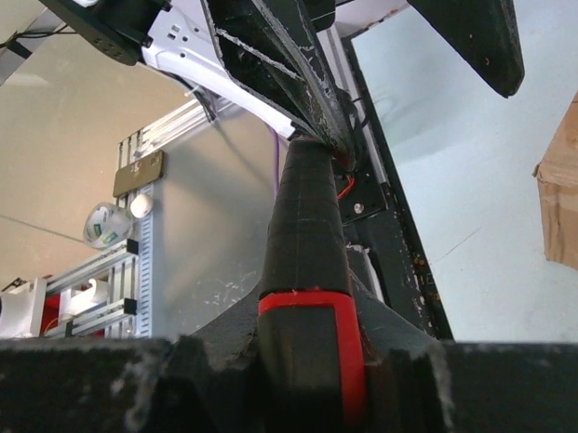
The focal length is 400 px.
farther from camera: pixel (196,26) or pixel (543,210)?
pixel (196,26)
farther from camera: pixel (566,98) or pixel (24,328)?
pixel (24,328)
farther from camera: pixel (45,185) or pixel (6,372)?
pixel (45,185)
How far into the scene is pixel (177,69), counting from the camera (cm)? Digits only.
46.6
